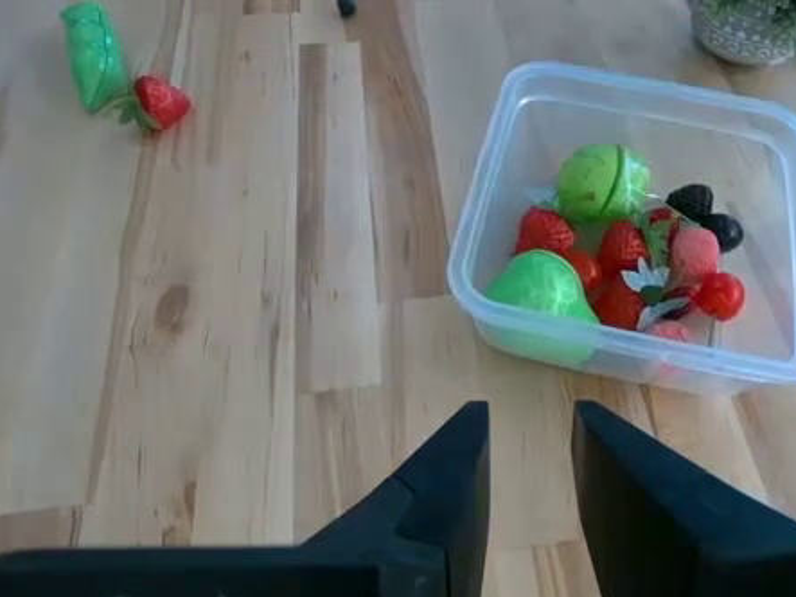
Suppose the picture is mirrored left-to-right. Is the red berry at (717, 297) then to the left or right of the strawberry at (547, 231)?
Answer:
Left.
If an object sitting exactly at the photo's centre swapped places with the strawberry at (547, 231), which way would that object move, right or left?
Answer:
Right.
Would the red berry sit on the left once the photo is rotated through 180 degrees?
Answer:
Yes.
